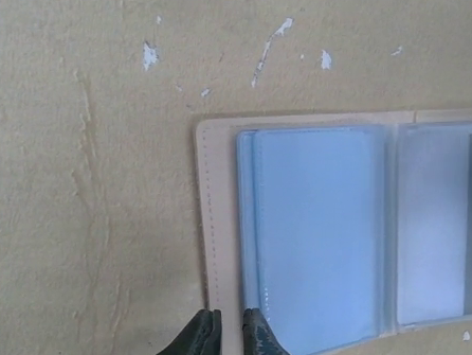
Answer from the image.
the light blue VIP card major axis length	3.7 in.
distance from camera to the light blue VIP card	7.2 in.
